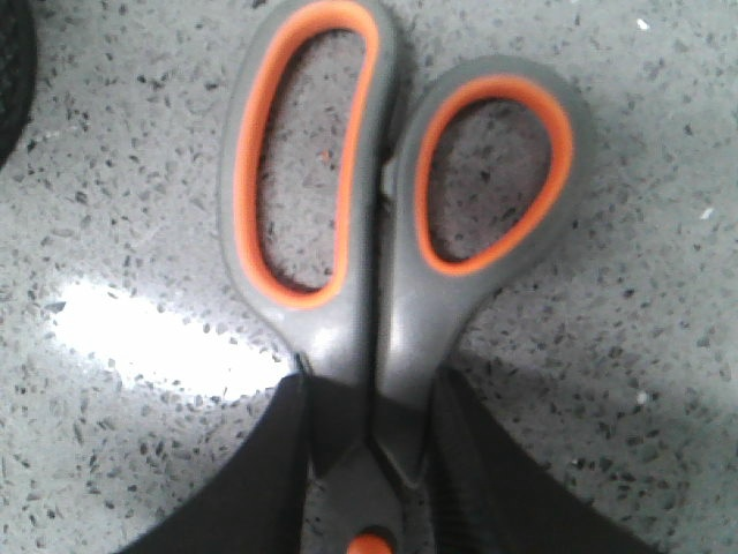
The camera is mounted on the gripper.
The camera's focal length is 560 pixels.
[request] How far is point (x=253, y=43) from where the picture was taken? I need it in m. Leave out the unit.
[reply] 0.13
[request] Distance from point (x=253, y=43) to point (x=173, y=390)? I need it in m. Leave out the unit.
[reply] 0.08
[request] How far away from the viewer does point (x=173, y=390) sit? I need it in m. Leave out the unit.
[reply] 0.13
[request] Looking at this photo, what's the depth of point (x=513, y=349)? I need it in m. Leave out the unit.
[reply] 0.13
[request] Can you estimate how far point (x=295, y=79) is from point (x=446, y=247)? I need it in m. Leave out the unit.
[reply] 0.05
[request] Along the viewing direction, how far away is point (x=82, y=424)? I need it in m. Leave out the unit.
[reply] 0.13
